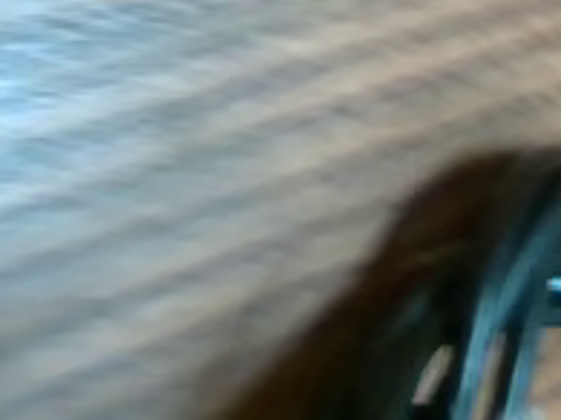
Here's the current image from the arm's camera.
The spot at pixel (533, 44) lies at roughly 148 millimeters from the camera.
Looking through the camera, the spot at pixel (18, 47) is about 112 millimeters away.
Measured in 3D, the distance from the spot at pixel (257, 50) to the spot at pixel (18, 47) is 30 millimeters.
From the viewpoint of this photo, the spot at pixel (257, 50) is 126 millimeters away.
From the spot at pixel (386, 381) to the spot at pixel (533, 44) it is 60 millimeters.
In the real scene, the spot at pixel (329, 73) and the spot at pixel (312, 208) are separated by 19 millimeters, point to point.
Looking through the camera, the spot at pixel (312, 208) is about 133 millimeters away.
